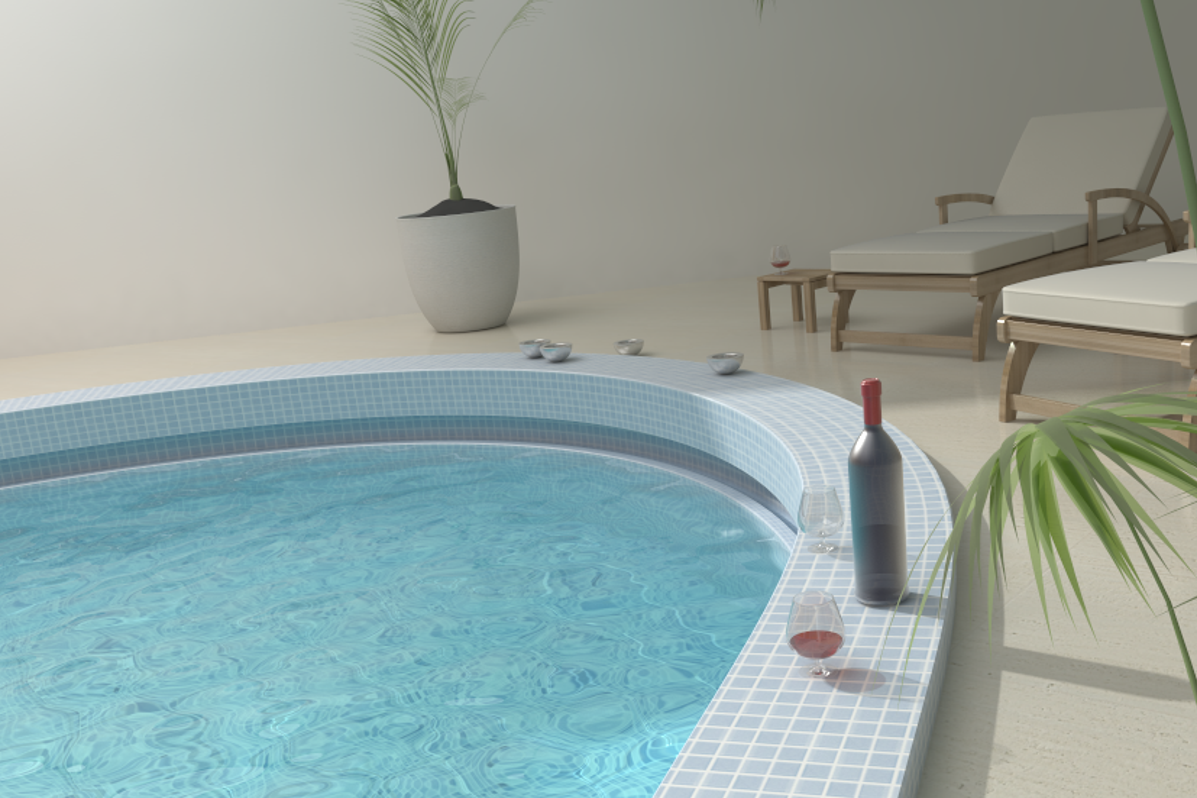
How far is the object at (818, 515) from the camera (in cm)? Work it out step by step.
Opposite edges: (822, 487), (822, 552)
Actual size ≈ 14.3 cm
Size in pixels = 552 - 487 = 65 px
Focal length ≈ 1280 px
Depth = focal length · actual size / size in pixels = 1280 · 14.3 / 65 = 281.6 cm
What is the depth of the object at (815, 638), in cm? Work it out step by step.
Opposite edges: (816, 590), (816, 675)
Actual size ≈ 14.5 cm
Size in pixels = 675 - 590 = 85 px
Depth = focal length · actual size / size in pixels = 1280 · 14.5 / 85 = 218.4 cm
